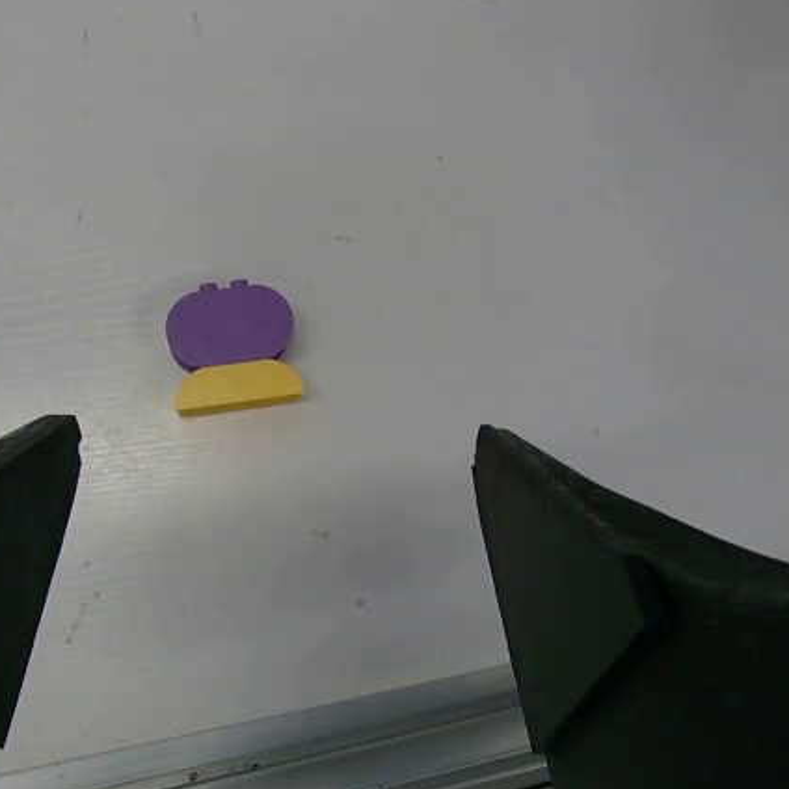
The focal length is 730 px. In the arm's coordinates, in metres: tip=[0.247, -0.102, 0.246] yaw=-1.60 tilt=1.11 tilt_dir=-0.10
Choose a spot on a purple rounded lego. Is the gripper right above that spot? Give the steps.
Purple rounded lego: pixel (240, 322)
Where the gripper would land: (229, 489)
Gap right in the picture ≈ 0.002 m
Gap up in the picture ≈ 0.079 m
Picture right, in the arm's axes = (cos(yaw), sin(yaw)) = (cos(-1.60), sin(-1.60)) = (-0.029, -1.000)
Picture up, in the arm's axes = (-sin(yaw), cos(yaw)) = (1.000, -0.029)
Move = gap right × picture right + gap up × picture up = 0.002 × (-0.029, -1.000) + 0.079 × (1.000, -0.029) = (0.079, -0.004) m
Target = tip + move = (0.247, -0.102) + (0.079, -0.004) = (0.326, -0.106) m
Length of the move = √(0.079² + (-0.004)²) = 0.079 m
Lined up (within 0.02 m)? 0.079 ≥ 0.02, so no
